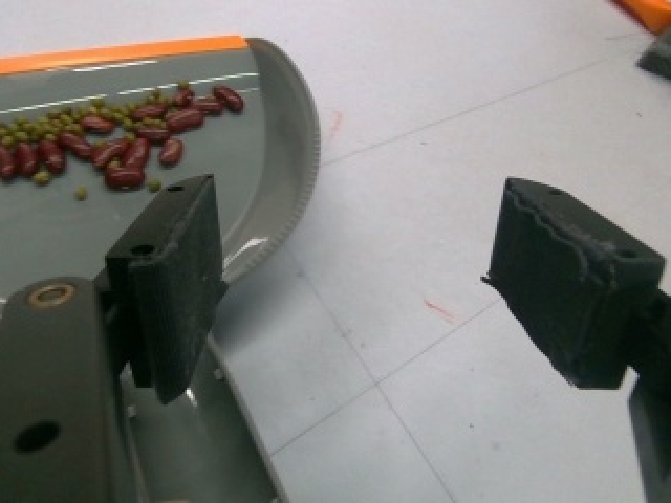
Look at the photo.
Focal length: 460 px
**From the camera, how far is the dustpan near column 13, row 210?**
The depth is 16.2 cm.

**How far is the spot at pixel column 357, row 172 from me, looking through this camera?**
21.0 cm, roughly.

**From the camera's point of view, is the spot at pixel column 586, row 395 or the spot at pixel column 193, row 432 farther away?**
the spot at pixel column 586, row 395

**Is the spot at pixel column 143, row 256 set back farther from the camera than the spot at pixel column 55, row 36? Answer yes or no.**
No.

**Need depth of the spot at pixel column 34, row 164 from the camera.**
Somewhere near 17.2 cm.

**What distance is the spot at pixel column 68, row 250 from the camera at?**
Roughly 16.0 cm.

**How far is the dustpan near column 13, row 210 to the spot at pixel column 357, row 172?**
Best guess: 13.7 cm.

